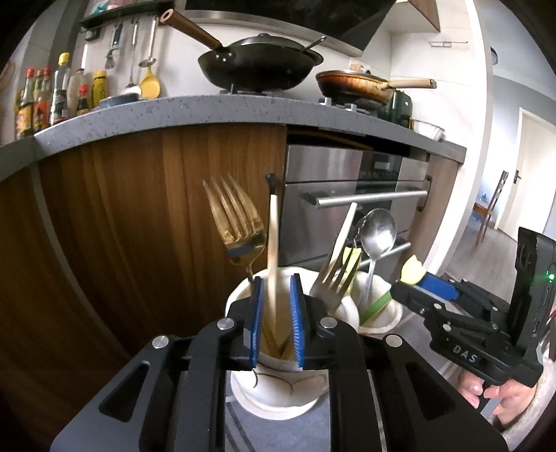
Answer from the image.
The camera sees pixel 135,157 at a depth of 26cm.
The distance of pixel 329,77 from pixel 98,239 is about 83cm.
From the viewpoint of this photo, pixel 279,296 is 16cm away.
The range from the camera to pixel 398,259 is 82cm.
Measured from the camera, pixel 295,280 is 12cm away.
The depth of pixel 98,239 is 29cm.
